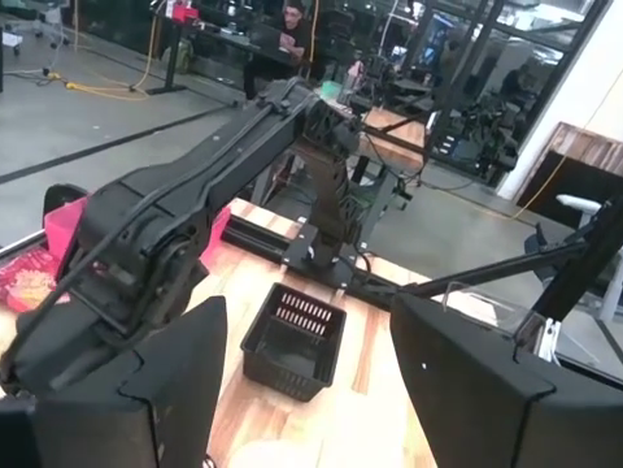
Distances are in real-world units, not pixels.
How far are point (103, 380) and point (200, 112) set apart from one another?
15.506 feet

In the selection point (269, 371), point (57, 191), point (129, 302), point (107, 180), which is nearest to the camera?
point (129, 302)

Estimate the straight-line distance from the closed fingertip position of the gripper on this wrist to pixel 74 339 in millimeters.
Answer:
221

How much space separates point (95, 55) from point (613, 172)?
585.8 centimetres

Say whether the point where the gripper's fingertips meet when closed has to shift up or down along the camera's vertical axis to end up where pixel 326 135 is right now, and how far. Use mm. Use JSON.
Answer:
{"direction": "up", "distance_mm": 118}

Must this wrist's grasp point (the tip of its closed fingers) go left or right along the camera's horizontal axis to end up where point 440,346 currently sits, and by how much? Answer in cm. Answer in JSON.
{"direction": "right", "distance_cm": 2.4}

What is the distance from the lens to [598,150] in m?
4.27

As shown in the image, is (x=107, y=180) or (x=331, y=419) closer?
(x=331, y=419)

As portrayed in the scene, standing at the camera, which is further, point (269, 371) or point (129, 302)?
point (269, 371)

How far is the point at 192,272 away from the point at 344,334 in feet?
1.25

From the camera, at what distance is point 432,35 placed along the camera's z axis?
3.25 m

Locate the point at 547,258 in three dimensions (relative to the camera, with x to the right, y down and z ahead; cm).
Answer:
(35.1, 3.6, 65.7)

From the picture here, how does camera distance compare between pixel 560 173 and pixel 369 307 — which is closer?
pixel 369 307

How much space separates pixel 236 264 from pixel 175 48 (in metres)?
4.54

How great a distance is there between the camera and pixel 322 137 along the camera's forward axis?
41.7cm

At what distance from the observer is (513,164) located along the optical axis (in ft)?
5.79

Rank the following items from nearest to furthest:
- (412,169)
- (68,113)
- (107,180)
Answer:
1. (412,169)
2. (107,180)
3. (68,113)

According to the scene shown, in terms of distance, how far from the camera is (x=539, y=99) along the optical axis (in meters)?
4.24

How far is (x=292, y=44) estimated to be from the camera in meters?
4.21

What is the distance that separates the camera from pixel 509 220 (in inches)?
176.37

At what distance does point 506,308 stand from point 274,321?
0.40 meters

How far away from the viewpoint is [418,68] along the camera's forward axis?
3.07 metres

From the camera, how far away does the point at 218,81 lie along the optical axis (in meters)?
4.91

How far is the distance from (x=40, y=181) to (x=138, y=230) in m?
2.50

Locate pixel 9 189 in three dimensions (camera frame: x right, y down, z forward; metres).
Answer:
(-1.616, -0.240, 2.108)

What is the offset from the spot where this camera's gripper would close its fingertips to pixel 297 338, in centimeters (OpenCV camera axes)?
(-2.2, 13.1, 49.9)

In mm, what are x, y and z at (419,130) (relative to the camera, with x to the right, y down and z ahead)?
(591, -568, 2377)
